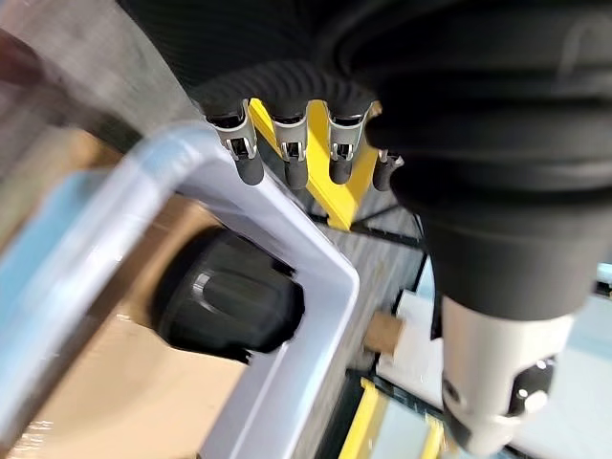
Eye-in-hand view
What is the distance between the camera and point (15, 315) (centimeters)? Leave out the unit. 18.3
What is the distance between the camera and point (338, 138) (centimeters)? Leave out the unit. 14.4
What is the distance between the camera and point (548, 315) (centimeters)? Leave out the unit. 5.7
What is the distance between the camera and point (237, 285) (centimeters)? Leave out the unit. 33.8
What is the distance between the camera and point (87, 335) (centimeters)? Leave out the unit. 27.1
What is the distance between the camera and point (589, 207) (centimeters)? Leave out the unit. 4.7
